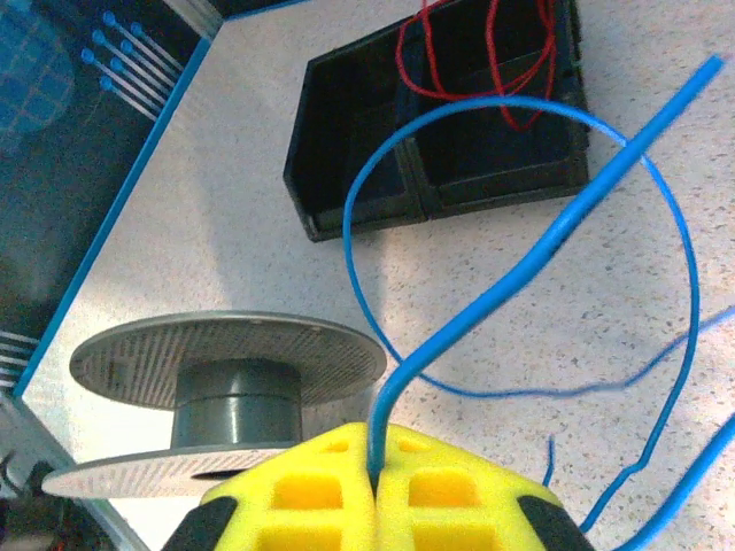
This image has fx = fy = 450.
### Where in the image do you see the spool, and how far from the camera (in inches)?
(231, 402), 9.3 inches

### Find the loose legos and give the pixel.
I'd need a view that shows the loose legos, and this one doesn't.

